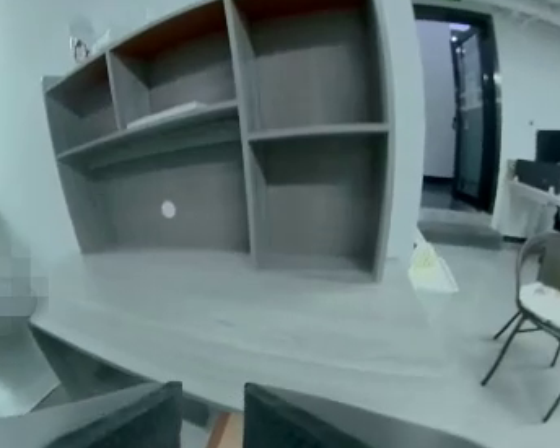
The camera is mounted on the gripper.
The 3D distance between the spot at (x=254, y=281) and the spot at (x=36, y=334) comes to 26.8 in.
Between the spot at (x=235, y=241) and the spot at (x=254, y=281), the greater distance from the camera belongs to the spot at (x=235, y=241).
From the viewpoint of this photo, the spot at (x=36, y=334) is 17.4 in away.
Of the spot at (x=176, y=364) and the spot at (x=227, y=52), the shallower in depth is the spot at (x=176, y=364).
